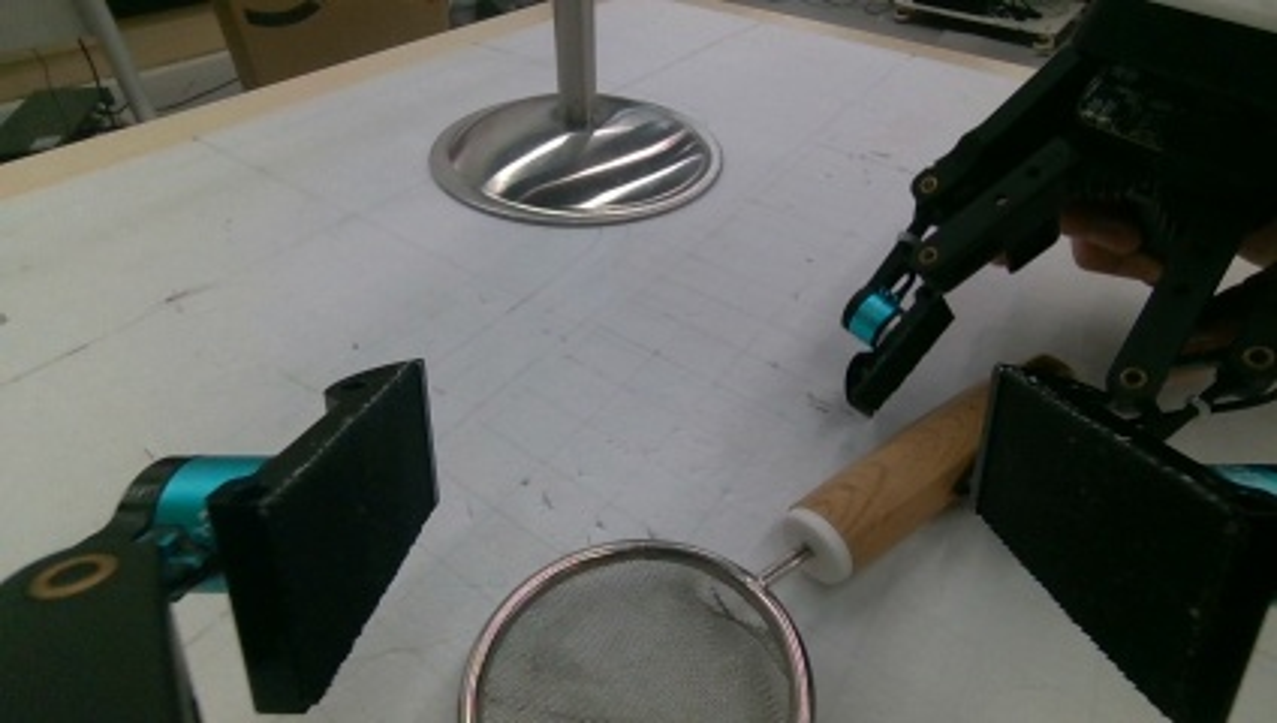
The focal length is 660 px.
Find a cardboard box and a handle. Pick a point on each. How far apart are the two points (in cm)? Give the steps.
Cardboard box: pixel (290, 37), depth ~ 151.8 cm
Handle: pixel (889, 492), depth ~ 16.4 cm
Offset across the image ~ 118.3 cm
Depth offset = 151.8 - 16.4 = 135.4 cm
Straight-line distance = sqrt(offset across the image**2 + depth offset**2) = sqrt(118.3**2 + 135.4**2) = 179.8 cm
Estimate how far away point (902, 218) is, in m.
0.30
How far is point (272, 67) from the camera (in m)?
1.53
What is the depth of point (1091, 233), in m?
0.21
